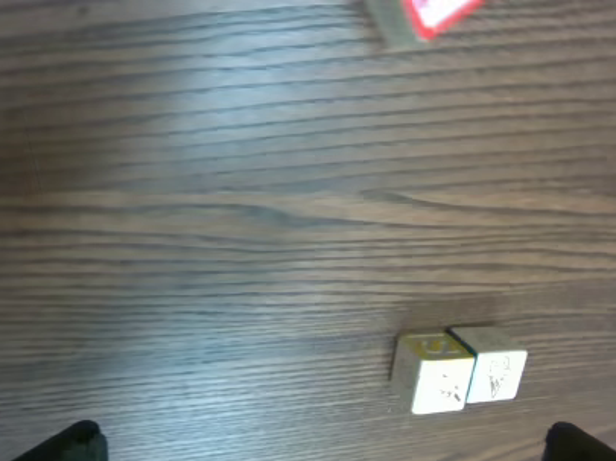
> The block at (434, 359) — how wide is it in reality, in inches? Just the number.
1.6
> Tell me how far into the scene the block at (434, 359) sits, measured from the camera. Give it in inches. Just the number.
9.4
